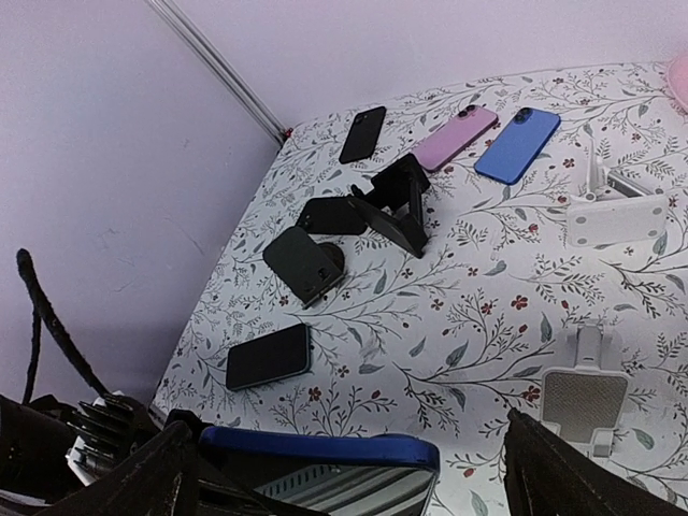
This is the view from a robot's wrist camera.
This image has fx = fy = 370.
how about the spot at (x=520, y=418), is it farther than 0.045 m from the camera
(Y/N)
Y.
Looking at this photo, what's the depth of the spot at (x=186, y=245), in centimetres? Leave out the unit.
72.6
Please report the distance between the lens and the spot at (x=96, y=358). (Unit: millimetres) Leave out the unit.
563
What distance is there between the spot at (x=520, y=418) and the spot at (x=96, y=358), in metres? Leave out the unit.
0.719
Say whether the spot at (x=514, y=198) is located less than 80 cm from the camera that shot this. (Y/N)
Y.
